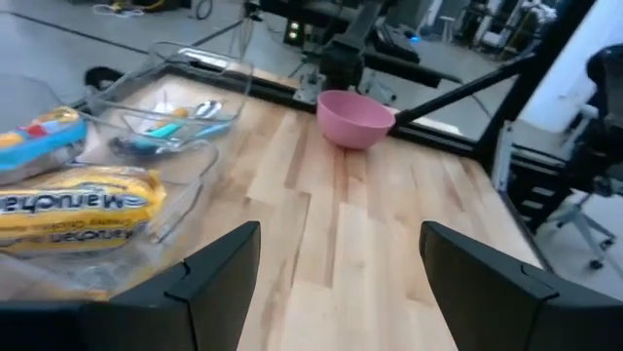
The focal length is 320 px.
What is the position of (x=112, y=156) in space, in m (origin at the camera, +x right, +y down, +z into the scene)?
(-0.272, -0.030, 0.422)

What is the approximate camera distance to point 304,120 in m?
0.662

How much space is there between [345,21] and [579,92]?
3.736 metres

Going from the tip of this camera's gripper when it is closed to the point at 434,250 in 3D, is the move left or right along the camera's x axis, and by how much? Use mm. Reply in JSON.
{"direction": "right", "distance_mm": 27}

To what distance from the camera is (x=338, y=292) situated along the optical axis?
13.41 inches

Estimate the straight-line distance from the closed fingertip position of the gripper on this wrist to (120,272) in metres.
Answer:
0.222

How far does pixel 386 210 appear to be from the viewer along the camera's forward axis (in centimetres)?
48.4

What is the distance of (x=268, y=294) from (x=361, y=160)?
1.094ft

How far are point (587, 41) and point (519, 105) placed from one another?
3692 mm

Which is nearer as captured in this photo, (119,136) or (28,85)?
(28,85)

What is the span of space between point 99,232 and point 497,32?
224.63 inches

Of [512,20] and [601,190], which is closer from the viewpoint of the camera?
[601,190]

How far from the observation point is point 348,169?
551 mm

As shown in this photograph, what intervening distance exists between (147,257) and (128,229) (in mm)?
42

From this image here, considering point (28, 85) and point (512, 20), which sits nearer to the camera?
point (28, 85)

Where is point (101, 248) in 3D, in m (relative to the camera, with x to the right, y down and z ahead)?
(-0.162, 0.053, 0.238)

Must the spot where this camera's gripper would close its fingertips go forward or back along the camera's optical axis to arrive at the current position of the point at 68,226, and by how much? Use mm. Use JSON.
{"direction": "forward", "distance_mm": 107}

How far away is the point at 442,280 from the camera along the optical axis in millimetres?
92

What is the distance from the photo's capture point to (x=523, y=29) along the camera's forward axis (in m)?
4.496

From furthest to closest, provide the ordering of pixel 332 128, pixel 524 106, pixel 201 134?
pixel 524 106 → pixel 332 128 → pixel 201 134

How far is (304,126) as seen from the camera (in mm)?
637

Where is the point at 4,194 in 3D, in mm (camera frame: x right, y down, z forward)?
(-208, 11, 210)

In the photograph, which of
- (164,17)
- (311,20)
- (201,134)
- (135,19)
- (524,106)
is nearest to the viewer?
(201,134)

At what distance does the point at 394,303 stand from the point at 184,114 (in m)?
0.451

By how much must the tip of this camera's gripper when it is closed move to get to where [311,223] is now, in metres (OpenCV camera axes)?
(-0.013, 0.041, 0.309)

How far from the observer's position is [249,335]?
28.1 cm

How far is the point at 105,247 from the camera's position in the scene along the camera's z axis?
23.8 cm
